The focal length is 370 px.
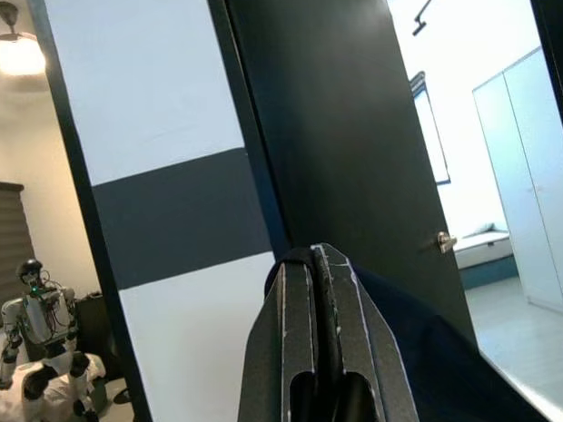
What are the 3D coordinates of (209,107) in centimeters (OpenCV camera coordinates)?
(-14.5, -20.9, 74.4)

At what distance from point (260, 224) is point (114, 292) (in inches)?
12.56

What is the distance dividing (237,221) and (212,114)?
0.726 ft

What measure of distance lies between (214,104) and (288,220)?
0.931ft

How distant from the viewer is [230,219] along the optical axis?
733 millimetres

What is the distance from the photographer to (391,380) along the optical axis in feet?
0.211

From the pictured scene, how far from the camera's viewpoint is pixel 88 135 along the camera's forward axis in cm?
74.0

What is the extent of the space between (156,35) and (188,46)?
0.068m

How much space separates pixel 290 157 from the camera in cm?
85.3

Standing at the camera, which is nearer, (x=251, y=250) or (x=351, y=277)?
(x=351, y=277)

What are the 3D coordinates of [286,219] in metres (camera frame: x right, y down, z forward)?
(0.010, 0.017, 0.787)

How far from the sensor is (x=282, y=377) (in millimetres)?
64

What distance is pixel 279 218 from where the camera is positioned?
74.1 cm

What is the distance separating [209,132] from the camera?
0.741 meters

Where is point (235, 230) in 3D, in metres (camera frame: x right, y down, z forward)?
(-0.091, 0.039, 0.733)

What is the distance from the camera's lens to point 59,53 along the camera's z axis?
74.8cm

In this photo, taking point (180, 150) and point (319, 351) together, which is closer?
point (319, 351)

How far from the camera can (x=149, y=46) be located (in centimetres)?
74.7

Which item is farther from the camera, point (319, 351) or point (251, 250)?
point (251, 250)

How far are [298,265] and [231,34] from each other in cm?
77.6

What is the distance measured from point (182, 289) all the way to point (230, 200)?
0.202 metres
